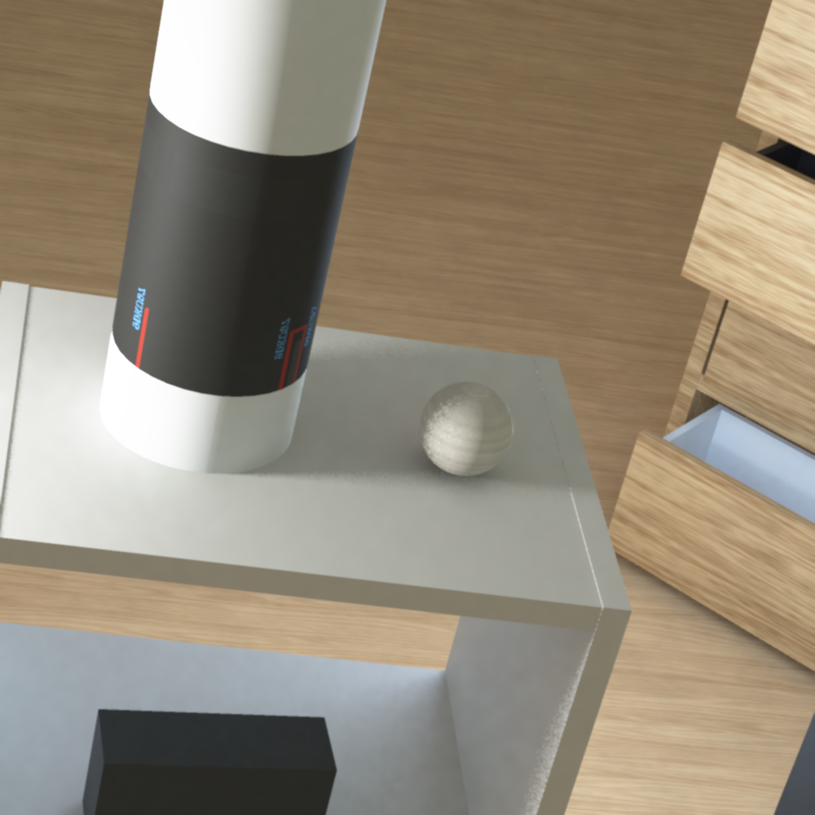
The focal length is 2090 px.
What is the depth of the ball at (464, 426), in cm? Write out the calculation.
True span ~ 4.2 cm
Opposite edges: (433, 395), (499, 461)
Span in pixels = sqrt((499 - 433)**2 + (461 - 395)**2) = 93 px
Depth = focal length * true span / span in pixels = 2090 * 4.2 / 93 = 94.4 cm
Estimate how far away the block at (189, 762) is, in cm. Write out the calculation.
True span ~ 11.7 cm
Opposite edges: (89, 762), (334, 762)
Span in pixels = 334 - 89 = 245 px
Depth = focal length * true span / span in pixels = 2090 * 11.7 / 245 = 99.8 cm
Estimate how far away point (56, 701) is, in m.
1.081
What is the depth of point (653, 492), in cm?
201.7
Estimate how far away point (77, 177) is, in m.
2.562
